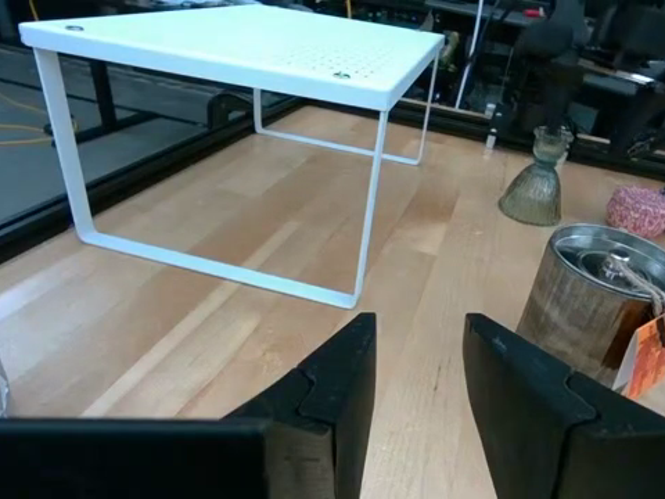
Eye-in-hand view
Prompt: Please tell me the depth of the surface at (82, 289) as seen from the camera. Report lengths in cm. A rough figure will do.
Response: 33 cm.

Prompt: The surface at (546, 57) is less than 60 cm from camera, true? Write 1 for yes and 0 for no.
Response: 1

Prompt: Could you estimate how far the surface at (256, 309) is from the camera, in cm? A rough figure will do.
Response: 32 cm.

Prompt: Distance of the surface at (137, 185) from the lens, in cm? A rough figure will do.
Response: 46 cm.

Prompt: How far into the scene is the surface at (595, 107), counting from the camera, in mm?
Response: 987 mm.

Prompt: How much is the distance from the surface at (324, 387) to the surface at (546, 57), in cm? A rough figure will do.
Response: 45 cm.

